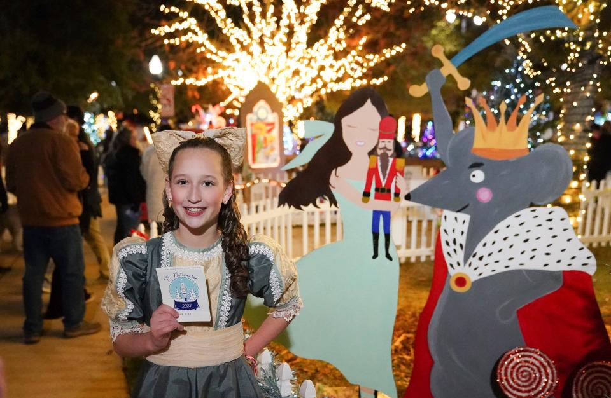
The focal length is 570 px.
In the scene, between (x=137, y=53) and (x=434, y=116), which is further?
(x=137, y=53)

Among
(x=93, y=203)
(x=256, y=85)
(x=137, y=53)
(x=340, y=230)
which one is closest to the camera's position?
(x=93, y=203)

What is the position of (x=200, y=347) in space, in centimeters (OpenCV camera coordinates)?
(-40, 57, 217)

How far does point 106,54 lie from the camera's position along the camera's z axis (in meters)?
19.8

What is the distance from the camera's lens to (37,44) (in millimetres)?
17375

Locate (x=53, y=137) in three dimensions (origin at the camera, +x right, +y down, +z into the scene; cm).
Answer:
(-218, -54, 488)

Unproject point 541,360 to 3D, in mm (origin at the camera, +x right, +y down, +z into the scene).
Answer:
(1430, 979, 3432)

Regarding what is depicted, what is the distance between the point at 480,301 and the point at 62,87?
17.5 metres

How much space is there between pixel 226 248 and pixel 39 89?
1737 centimetres

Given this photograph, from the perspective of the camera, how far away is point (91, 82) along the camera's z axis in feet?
62.3

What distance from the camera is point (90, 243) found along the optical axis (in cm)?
685

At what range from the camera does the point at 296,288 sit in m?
2.37

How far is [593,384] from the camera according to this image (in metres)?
3.35

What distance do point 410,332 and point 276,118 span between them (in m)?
6.80

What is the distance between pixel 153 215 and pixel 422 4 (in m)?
9.05

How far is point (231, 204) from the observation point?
2342mm

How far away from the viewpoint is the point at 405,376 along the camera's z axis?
454cm

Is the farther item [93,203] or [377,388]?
[93,203]

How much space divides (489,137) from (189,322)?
85.9 inches

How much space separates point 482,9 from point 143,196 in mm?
5077

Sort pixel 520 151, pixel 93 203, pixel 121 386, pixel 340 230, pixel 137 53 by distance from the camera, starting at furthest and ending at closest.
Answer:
pixel 137 53 > pixel 340 230 > pixel 93 203 > pixel 121 386 > pixel 520 151

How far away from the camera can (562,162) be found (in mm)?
3342
